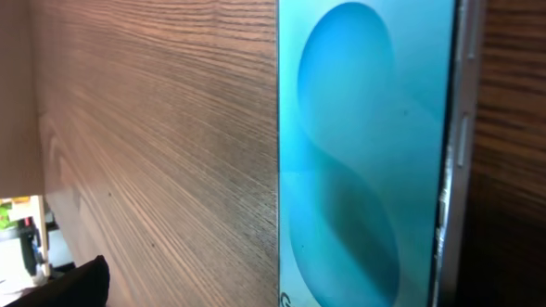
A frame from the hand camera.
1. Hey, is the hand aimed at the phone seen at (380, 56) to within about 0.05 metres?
No.
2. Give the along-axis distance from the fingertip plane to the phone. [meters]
0.011 metres.
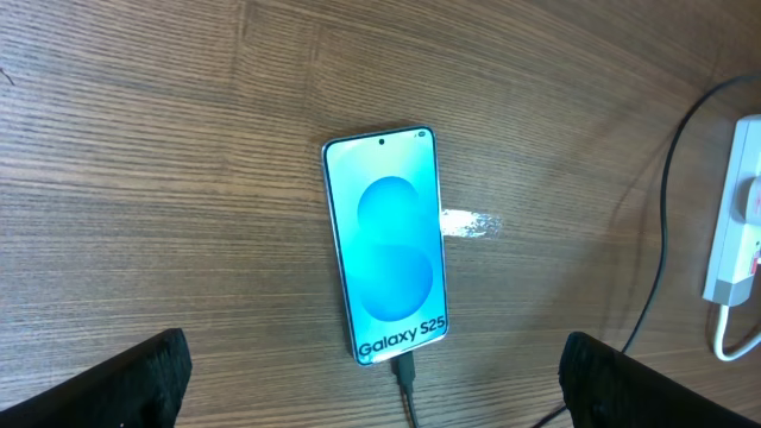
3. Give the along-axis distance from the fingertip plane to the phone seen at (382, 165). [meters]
0.140 metres.
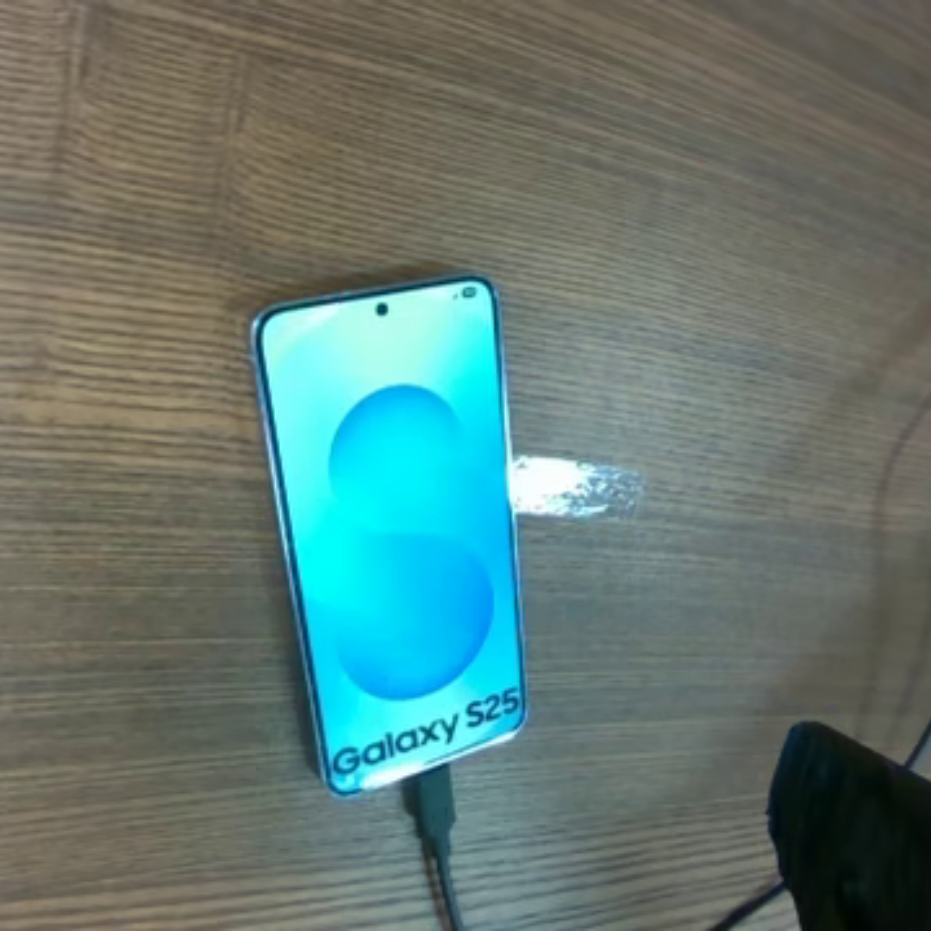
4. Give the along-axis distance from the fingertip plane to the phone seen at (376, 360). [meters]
0.140 metres.
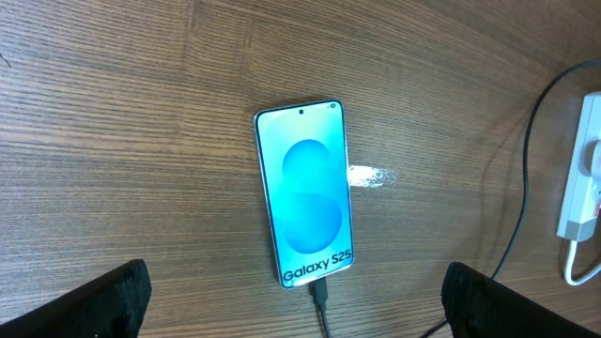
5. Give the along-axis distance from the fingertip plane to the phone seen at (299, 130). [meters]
0.140 metres.
